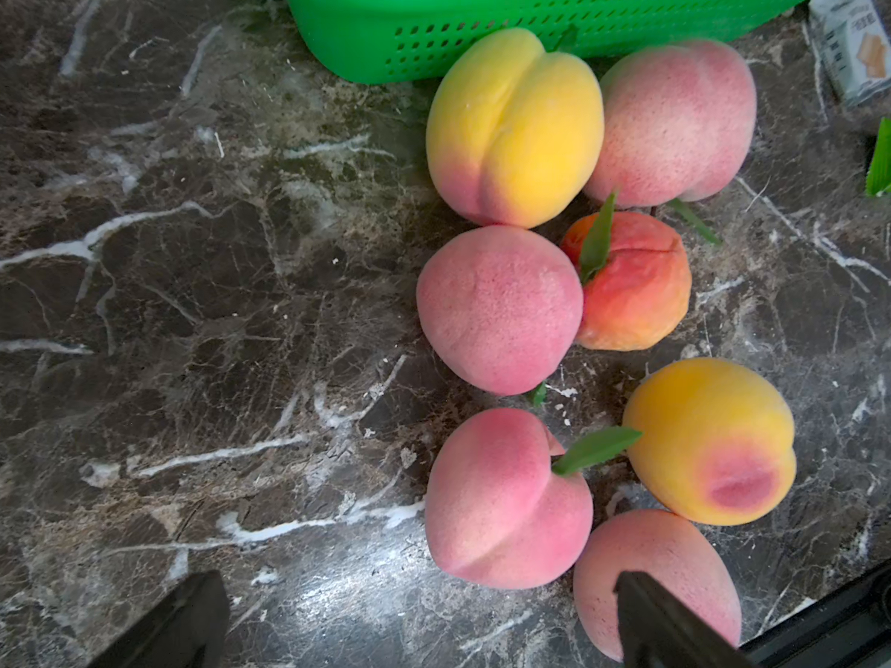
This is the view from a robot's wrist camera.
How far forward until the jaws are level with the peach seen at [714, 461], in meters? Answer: About 0.088m.
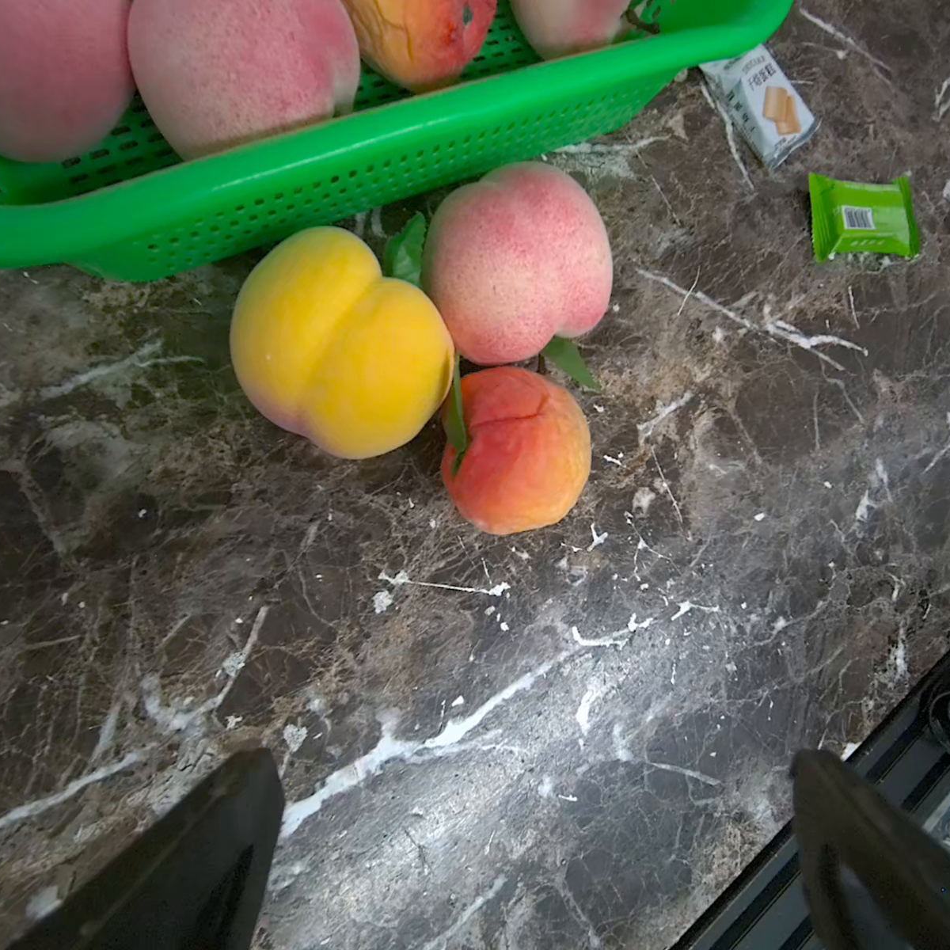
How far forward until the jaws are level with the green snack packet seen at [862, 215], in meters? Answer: About 0.320m.
